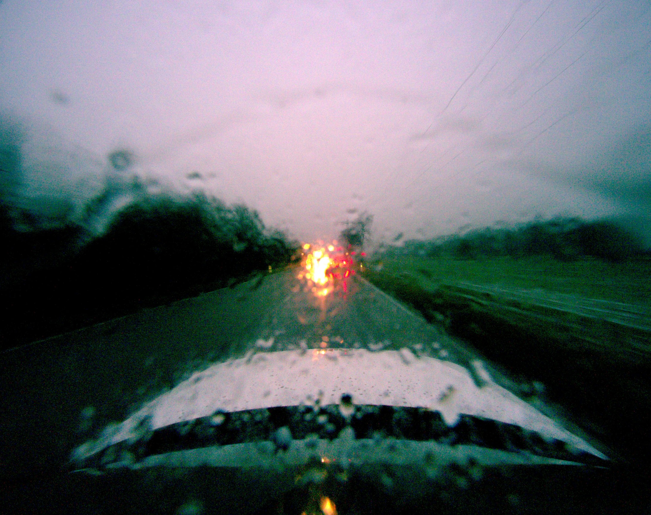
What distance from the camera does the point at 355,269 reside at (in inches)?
971

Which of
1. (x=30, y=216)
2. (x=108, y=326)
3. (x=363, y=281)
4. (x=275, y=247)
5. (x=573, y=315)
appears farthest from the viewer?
(x=275, y=247)

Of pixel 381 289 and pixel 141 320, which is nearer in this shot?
pixel 141 320

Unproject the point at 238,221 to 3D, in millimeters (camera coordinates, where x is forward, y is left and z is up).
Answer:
(34672, 12962, 4840)

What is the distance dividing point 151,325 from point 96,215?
11.7 m

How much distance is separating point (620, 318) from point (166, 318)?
17.6 metres

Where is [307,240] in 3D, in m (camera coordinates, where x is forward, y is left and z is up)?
(57.71, 5.29, 3.70)

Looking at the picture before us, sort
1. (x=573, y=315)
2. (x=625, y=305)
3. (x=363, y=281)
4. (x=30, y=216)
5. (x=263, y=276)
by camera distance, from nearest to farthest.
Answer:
1. (x=30, y=216)
2. (x=573, y=315)
3. (x=625, y=305)
4. (x=263, y=276)
5. (x=363, y=281)

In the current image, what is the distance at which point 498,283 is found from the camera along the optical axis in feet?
78.1

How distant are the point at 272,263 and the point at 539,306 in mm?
20755

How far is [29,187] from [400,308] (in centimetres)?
1471

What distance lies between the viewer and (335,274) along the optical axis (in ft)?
67.3

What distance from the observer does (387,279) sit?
15.1 meters

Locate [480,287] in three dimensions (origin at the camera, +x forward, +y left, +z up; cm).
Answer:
(2169, -1339, -278)

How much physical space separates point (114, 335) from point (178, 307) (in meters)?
2.78

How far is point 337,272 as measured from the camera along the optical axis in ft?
66.9

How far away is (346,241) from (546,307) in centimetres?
4621

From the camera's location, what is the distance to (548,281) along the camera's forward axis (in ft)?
81.6

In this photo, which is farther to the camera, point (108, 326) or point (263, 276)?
point (263, 276)

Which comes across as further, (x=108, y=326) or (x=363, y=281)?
(x=363, y=281)

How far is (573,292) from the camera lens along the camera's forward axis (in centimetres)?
1735

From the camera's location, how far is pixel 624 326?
8.85 m

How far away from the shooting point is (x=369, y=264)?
24.4 m
